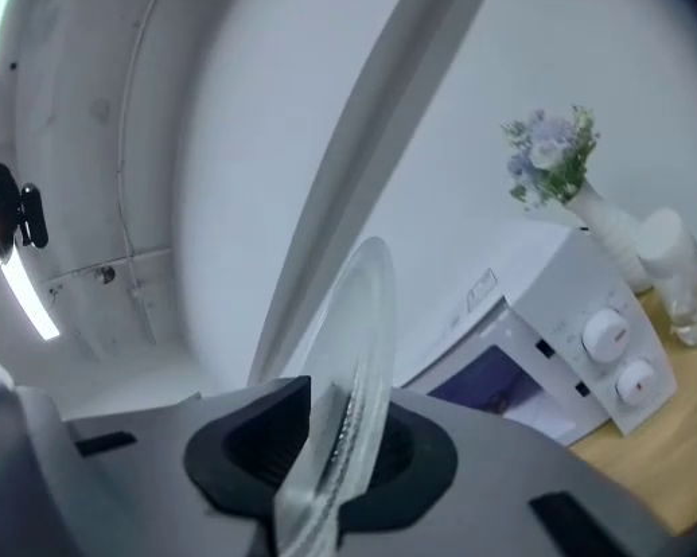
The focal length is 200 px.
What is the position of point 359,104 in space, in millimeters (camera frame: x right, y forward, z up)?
(46, 515, 533)

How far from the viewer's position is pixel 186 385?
7.010 ft

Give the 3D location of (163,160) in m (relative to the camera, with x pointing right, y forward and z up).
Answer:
(-1.554, 1.187, 1.037)

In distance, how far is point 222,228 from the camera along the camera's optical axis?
0.998m

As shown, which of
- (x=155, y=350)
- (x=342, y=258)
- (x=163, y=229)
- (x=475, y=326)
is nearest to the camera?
(x=475, y=326)

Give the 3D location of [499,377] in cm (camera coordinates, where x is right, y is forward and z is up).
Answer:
(32.0, 35.1, -20.2)

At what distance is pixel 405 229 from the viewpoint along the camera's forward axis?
2.156 feet

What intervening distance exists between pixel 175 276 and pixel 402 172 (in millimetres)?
2547

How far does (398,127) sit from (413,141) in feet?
0.243

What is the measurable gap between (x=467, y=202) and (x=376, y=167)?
0.318m

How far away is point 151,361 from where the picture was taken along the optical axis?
205.7 centimetres

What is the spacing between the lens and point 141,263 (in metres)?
1.508

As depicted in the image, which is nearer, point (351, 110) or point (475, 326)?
point (475, 326)

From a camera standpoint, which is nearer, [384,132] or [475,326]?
[475,326]

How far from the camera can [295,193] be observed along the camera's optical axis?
0.658 m

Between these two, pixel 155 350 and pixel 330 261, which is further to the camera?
pixel 155 350

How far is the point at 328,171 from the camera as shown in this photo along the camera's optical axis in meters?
0.628

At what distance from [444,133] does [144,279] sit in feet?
9.196

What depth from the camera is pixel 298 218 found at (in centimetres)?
67.7

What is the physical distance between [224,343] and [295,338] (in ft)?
2.581

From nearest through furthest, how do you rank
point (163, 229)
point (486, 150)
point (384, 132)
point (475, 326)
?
point (475, 326) < point (486, 150) < point (384, 132) < point (163, 229)

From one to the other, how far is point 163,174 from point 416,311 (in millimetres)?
2202

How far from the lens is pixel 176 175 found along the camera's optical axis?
1276 millimetres
